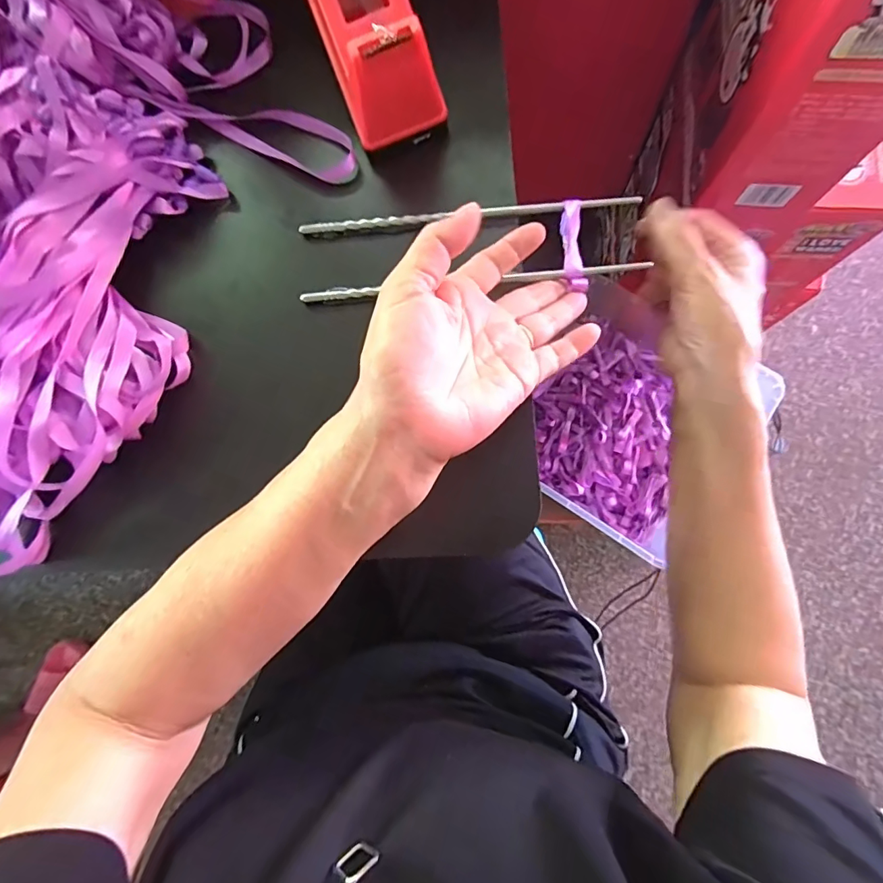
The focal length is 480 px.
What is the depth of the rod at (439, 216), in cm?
31.7
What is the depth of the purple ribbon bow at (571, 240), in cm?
30.6
